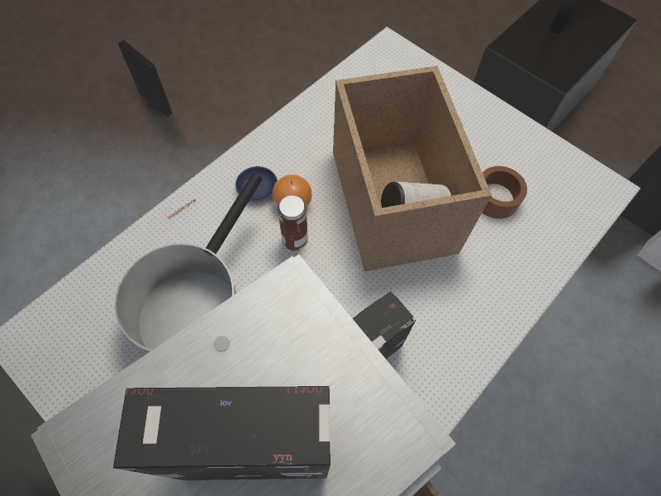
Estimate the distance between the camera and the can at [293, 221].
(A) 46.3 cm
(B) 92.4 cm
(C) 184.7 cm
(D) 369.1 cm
B
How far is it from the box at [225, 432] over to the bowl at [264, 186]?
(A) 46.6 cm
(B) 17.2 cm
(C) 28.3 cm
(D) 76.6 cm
D
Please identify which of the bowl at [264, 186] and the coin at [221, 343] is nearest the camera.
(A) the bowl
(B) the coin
B
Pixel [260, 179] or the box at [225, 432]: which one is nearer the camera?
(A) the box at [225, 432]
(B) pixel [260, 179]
A
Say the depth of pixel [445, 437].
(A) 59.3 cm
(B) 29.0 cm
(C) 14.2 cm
A
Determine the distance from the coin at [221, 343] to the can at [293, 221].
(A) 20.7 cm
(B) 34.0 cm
B
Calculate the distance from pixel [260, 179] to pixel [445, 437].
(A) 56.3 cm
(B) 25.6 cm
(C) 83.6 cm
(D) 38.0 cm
A
